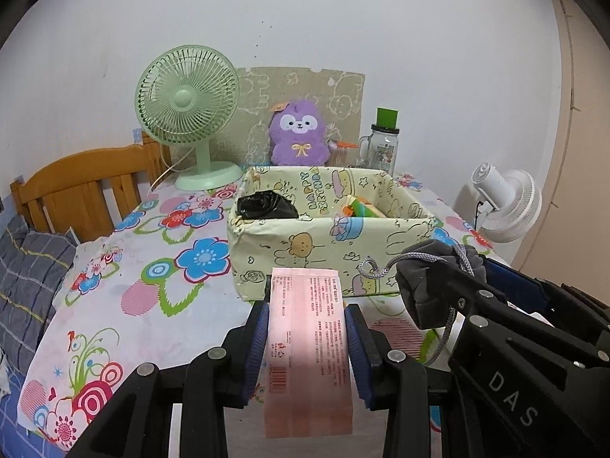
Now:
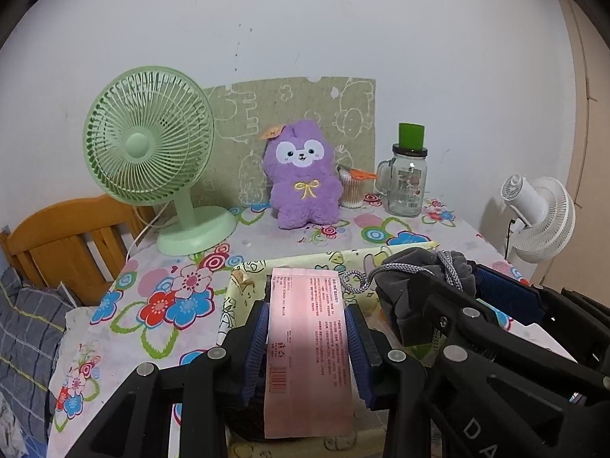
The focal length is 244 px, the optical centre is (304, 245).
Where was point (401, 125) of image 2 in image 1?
[379, 110]
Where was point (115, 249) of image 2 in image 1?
[130, 195]
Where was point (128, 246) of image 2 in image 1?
[143, 193]
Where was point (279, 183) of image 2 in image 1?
[280, 144]
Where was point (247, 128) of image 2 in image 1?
[259, 103]
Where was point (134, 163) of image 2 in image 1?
[177, 111]
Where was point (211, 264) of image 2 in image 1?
[222, 195]
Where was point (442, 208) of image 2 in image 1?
[412, 180]
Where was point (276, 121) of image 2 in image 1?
[282, 99]
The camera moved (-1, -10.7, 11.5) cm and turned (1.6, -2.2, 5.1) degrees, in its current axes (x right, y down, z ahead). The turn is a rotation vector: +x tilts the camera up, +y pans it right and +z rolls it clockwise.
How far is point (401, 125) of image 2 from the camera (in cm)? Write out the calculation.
Same point in image 1: (379, 110)
Lens distortion: too large to triangulate
Estimated depth ≈ 39.2 cm
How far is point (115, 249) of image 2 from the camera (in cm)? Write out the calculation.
Same point in image 1: (130, 195)
Lens distortion: too large to triangulate
Estimated depth ≈ 53.3 cm
